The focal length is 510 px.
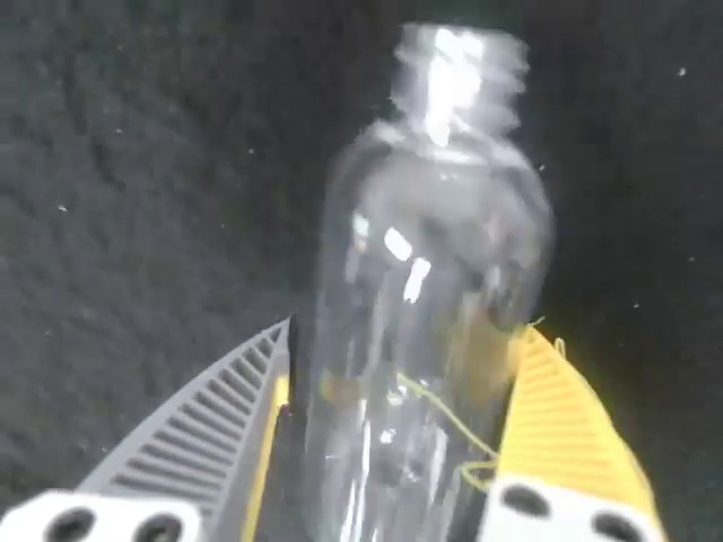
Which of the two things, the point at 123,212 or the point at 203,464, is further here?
the point at 123,212

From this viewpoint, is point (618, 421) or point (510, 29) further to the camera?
point (618, 421)

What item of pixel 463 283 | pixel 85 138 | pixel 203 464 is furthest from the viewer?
pixel 85 138

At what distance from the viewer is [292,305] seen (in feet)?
0.489

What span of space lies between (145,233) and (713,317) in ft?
0.523

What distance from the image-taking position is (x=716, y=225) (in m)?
0.130

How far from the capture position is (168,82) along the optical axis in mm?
134

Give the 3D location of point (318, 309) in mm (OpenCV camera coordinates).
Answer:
(-9, 13, 143)

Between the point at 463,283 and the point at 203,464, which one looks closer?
the point at 203,464

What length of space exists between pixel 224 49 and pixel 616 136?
10.0 centimetres

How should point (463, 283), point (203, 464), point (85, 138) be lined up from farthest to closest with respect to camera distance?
1. point (85, 138)
2. point (463, 283)
3. point (203, 464)

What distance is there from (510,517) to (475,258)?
6.0cm

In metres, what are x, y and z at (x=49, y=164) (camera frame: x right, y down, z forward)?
(-0.084, -0.028, 0.145)

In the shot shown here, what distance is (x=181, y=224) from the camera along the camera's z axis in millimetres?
147

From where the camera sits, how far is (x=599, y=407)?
97mm

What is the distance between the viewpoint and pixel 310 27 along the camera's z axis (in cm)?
12.6

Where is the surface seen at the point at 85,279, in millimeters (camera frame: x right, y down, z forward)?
(-78, 5, 153)

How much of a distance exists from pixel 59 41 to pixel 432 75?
96 millimetres

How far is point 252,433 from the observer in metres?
0.097

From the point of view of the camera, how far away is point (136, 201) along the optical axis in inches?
5.78

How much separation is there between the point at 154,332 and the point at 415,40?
0.359 ft

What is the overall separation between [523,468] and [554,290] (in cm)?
6.5

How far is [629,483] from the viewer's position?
0.079 m
